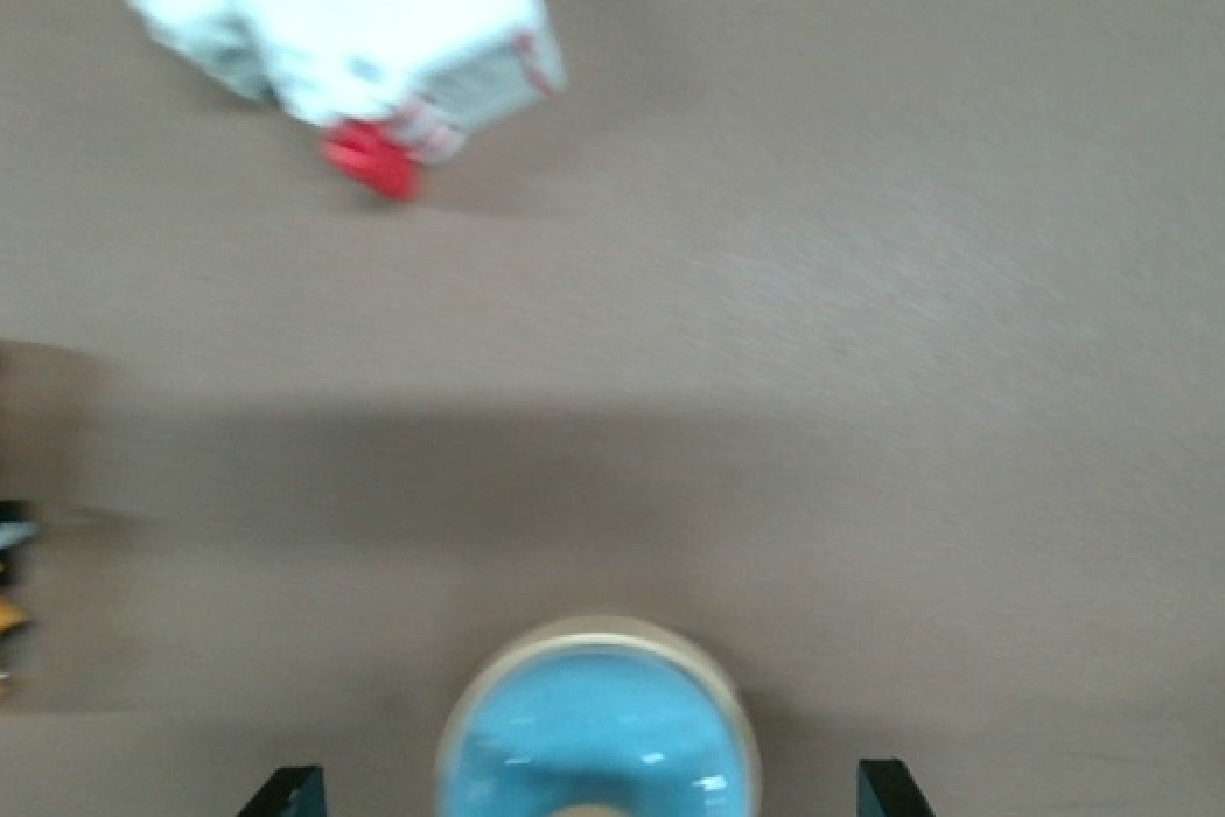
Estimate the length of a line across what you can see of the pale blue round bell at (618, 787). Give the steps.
Real size ~ 6.0 cm
Edge pixels: (439, 787), (757, 787)
Size in the image = 757 - 439 = 318 px
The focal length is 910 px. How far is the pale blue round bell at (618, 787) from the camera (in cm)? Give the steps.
Distance from the camera = focal length * real size / size in the image = 910 * 6.0 / 318 = 17.2 cm
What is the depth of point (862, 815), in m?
0.147
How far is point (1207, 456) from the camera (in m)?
0.187
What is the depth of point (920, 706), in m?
0.192
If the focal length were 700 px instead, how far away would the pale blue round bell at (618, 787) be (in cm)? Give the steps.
Distance from the camera = focal length * real size / size in the image = 700 * 6.0 / 318 = 13.2 cm
